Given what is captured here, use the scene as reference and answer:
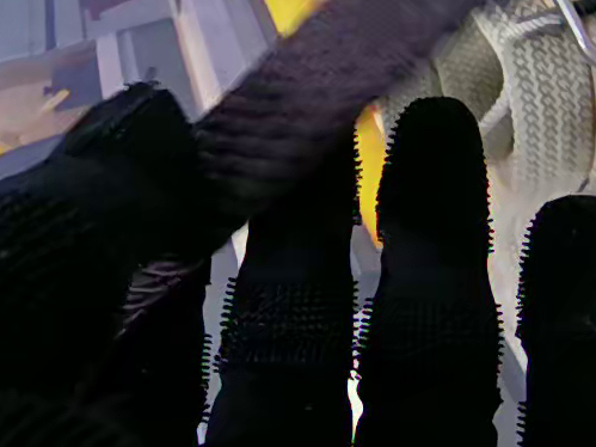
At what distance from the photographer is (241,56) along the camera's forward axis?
727 mm

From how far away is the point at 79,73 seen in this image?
0.744 metres

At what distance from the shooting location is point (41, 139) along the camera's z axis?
0.683m

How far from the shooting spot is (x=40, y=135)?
68.6 cm

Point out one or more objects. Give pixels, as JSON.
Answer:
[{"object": "dark belt", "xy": [309, 79]}]
